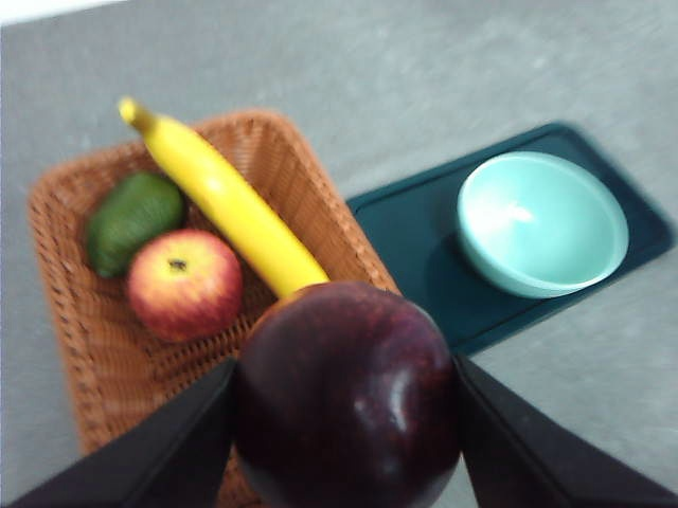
### camera to the green avocado @ x=134, y=216 distance pls
Answer in millimetres. Answer in JSON.
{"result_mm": 326}

### checking depth order, the yellow banana @ x=224, y=198 or the spot at x=462, y=86 nearer the camera? Answer in JSON.
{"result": "yellow banana @ x=224, y=198"}

### For this photo, is the plum @ x=348, y=396 or the red-orange fruit @ x=183, y=284 closer to the camera? Answer in JSON.
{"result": "plum"}

### Looking at this photo, what's the depth of the spot at x=146, y=59, in millimetres? Answer in JSON.
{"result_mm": 496}

### Tell me if the spot at x=449, y=454 is beyond 60 millimeters from the camera. Answer in JSON.
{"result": true}

